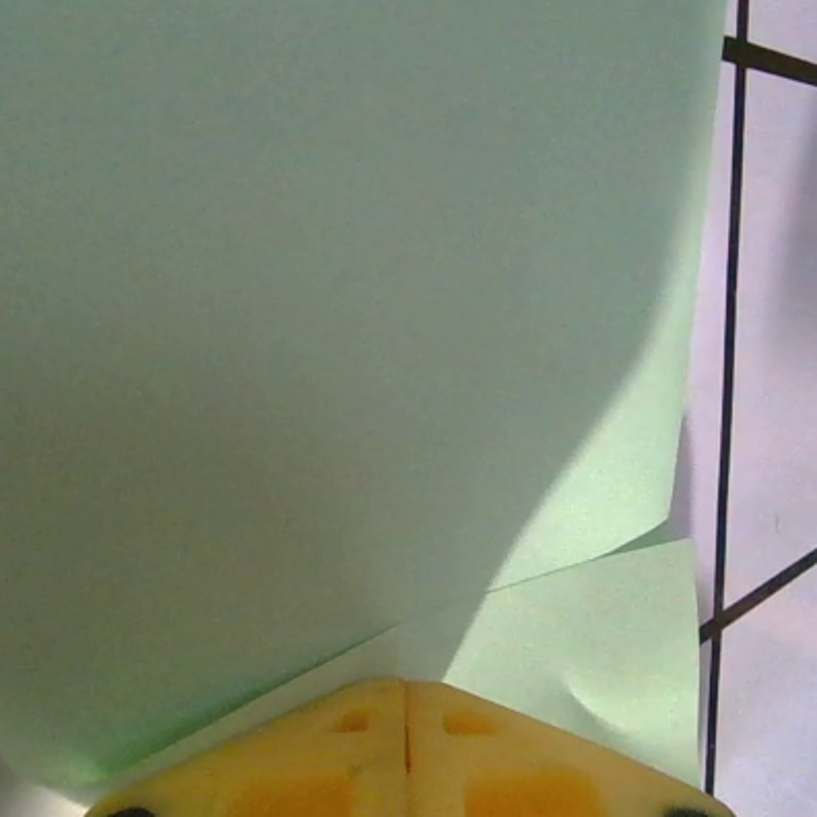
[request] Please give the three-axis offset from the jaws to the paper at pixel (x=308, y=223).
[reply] 0.9cm left; 5.5cm up; 1.1cm forward.
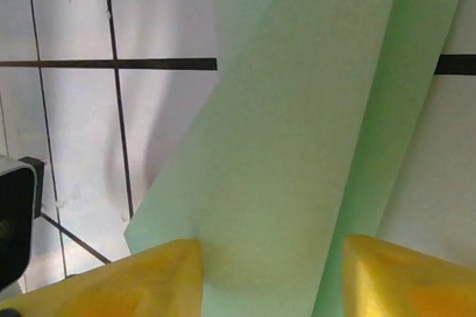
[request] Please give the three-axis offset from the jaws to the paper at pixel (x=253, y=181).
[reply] 0.3cm left; 1.6cm up; 0.6cm forward.
